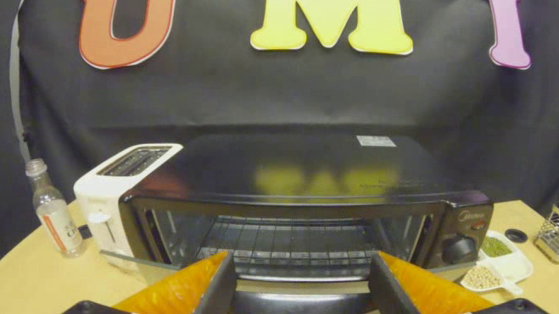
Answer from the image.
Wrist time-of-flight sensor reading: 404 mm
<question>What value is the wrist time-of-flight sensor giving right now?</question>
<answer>The wrist time-of-flight sensor reads 404 mm.</answer>
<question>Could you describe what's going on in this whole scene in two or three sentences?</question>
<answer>A toaster oven sits on a table in front of a dark cloth backdrop with large letters on it, and a gripper's two fingers reach in from the bottom of the view. A slot toaster and a small bottle stand to the left of the oven. On the right are a divided dish holding small bean-like foods and part of a wire holder.</answer>
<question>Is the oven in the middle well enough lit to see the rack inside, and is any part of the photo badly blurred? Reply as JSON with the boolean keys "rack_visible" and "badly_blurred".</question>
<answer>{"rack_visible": true, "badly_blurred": false}</answer>
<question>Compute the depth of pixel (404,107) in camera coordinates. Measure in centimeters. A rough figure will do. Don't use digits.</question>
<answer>fifty-four centimetres</answer>
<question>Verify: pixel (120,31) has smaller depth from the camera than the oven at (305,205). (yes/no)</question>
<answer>no</answer>
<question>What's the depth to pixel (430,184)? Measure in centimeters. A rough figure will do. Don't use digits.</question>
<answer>twenty-two centimetres</answer>
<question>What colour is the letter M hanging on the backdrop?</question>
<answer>The letter M is yellow.</answer>
